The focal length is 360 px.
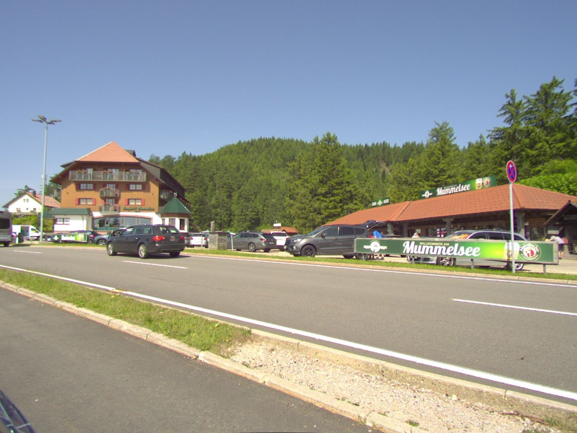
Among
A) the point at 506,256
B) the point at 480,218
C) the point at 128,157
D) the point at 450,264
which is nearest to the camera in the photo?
the point at 506,256

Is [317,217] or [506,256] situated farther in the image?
[317,217]

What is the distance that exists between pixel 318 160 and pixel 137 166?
3570cm

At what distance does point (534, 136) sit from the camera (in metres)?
54.4

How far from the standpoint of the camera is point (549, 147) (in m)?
56.3

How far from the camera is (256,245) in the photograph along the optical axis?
25042mm

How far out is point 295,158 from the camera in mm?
75777

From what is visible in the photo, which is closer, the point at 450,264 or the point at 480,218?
the point at 450,264

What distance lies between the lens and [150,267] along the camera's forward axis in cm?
1176

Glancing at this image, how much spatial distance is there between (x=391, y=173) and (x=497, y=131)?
20.1m

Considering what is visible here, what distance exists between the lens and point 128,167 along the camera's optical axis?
2765 inches

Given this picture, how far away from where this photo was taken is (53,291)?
710 cm

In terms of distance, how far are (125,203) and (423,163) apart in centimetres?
5786

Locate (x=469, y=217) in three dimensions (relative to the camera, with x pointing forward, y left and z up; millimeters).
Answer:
(32130, -15909, -108)

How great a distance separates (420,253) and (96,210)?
70517 millimetres

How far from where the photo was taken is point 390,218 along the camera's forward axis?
1555 inches

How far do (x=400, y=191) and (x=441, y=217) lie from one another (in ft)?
142

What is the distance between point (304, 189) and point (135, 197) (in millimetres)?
33170

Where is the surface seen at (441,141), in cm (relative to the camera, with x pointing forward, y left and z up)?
(6624, -2777, 1330)

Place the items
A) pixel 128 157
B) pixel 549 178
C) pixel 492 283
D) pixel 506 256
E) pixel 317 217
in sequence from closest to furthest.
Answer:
1. pixel 492 283
2. pixel 506 256
3. pixel 549 178
4. pixel 317 217
5. pixel 128 157

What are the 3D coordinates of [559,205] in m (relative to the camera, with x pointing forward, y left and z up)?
(26.56, -19.62, 0.74)

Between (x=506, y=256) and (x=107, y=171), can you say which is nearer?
(x=506, y=256)

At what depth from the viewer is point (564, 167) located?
3877cm
